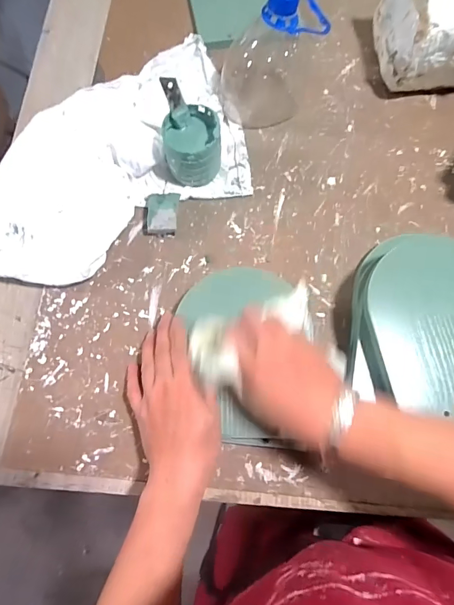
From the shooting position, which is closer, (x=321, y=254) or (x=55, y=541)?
(x=321, y=254)

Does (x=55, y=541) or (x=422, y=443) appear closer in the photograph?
(x=422, y=443)

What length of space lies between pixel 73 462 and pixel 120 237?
0.245m

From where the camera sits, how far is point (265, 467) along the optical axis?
0.378 metres

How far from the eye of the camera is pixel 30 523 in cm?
124.9

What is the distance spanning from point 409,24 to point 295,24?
0.151 m

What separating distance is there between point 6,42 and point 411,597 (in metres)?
1.928

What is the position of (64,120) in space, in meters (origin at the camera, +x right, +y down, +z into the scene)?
(-0.194, -0.218, 0.452)

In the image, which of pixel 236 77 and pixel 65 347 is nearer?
pixel 65 347

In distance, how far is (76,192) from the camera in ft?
1.375

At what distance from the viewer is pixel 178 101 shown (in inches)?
16.03

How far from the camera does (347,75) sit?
1.698 ft

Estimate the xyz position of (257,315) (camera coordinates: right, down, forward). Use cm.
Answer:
(2.8, 1.2, 34.9)

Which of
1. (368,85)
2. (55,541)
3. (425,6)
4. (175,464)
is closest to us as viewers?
(175,464)

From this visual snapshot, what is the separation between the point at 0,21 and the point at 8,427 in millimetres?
1629

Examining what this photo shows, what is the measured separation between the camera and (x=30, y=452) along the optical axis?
0.376 metres

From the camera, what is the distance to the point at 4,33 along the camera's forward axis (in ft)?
4.607

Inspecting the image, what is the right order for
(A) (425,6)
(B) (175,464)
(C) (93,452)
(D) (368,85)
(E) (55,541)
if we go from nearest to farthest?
(B) (175,464), (C) (93,452), (A) (425,6), (D) (368,85), (E) (55,541)

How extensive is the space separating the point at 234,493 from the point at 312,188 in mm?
357

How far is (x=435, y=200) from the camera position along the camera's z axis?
0.471 m

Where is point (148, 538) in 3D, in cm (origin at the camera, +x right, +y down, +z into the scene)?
(-6.1, 18.3, 29.4)

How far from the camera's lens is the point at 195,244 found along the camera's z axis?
44.2cm

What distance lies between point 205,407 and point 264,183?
283 millimetres
